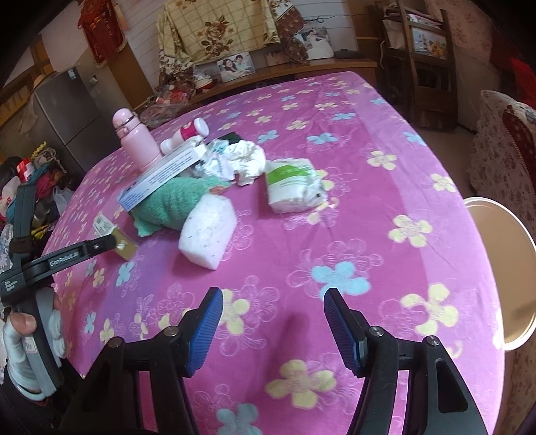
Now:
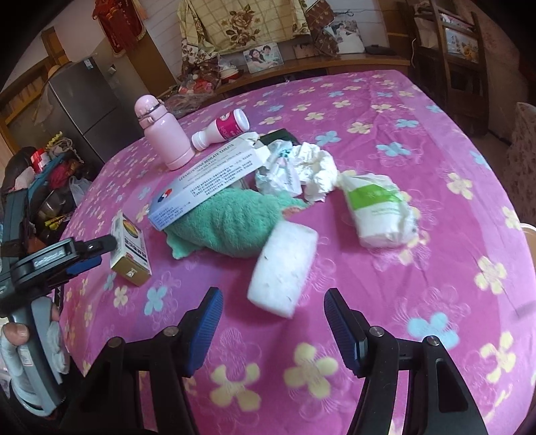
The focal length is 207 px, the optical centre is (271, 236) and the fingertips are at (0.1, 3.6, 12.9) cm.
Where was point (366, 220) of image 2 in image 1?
[276, 191]
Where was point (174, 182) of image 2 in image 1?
[139, 178]
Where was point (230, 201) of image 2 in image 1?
[175, 185]
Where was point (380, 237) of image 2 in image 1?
[285, 202]
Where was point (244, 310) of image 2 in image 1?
[186, 268]
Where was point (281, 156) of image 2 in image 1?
[215, 151]
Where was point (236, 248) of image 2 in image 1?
[179, 219]
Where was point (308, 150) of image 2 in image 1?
[244, 146]
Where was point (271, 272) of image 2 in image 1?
[193, 227]
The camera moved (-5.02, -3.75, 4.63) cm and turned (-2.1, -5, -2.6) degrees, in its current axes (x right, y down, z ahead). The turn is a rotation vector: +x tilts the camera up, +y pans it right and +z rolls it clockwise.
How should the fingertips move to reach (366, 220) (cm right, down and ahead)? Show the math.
Same point in image 1: (276, 191)
Lens distortion: too large to triangulate
Estimated depth ~ 14.8 cm
Right of the camera ~ 7.4 cm
Down from the camera ~ -1.2 cm
Offset = (right, down, depth) - fingertips = (7.4, -1.2, 14.8) - (0.1, 3.6, 12.9) = (7.3, -4.8, 1.9) cm
Would the fingertips close on that exact spot? no
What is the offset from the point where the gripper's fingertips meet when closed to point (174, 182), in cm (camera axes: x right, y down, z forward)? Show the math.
Same point in image 1: (139, 178)
Lens distortion: too large to triangulate
Estimated depth ~ 17.7 cm
Right of the camera ~ -9.3 cm
Down from the camera ~ -5.1 cm
Offset = (right, down, depth) - fingertips = (-9.3, -5.1, 17.7) - (0.1, 3.6, 12.9) = (-9.4, -8.7, 4.8) cm
Would the fingertips close on that exact spot? no
